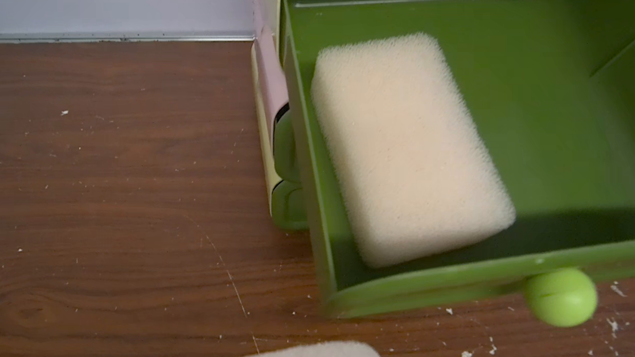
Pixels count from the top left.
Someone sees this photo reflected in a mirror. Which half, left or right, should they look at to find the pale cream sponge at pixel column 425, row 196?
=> left
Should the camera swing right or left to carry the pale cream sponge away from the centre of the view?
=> left
